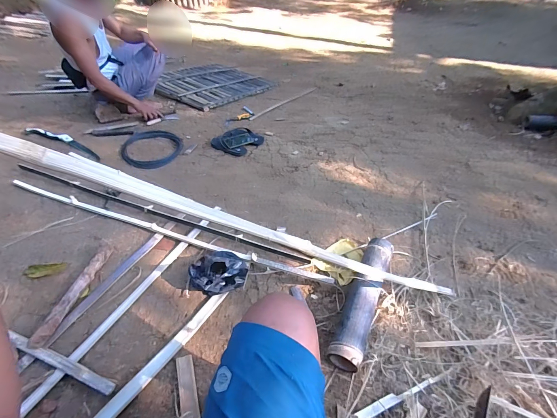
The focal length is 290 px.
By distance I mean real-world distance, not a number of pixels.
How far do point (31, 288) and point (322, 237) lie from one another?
3.536ft

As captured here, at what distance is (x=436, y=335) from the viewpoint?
2.985 ft

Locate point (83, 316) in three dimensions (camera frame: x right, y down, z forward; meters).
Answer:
(-0.629, 0.345, 0.931)

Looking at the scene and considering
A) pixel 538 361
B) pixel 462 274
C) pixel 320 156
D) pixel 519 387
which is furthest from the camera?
pixel 320 156

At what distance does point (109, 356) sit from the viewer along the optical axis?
2.795 ft

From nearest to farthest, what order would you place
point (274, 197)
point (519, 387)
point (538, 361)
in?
point (519, 387)
point (538, 361)
point (274, 197)

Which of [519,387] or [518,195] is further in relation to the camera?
[518,195]

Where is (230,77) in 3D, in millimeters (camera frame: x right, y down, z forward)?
(-438, -1207, 2666)

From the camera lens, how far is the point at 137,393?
78.3 cm

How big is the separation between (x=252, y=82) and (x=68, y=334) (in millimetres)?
2310

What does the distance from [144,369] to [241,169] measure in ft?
3.254

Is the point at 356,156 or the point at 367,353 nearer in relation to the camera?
the point at 367,353

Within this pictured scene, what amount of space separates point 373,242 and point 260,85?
6.474 feet

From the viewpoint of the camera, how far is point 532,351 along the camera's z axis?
0.889 meters

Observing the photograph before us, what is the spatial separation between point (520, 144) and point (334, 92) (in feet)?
4.772

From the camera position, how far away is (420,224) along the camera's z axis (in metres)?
1.272

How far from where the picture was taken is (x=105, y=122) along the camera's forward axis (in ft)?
6.051

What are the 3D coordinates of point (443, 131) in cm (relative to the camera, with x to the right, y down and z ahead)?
(118.5, -55.3, 207.3)

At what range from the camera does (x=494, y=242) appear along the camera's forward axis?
1.245 meters

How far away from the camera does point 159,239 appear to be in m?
1.176

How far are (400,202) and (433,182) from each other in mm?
317

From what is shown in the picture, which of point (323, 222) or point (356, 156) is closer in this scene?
point (323, 222)

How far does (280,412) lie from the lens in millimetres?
369
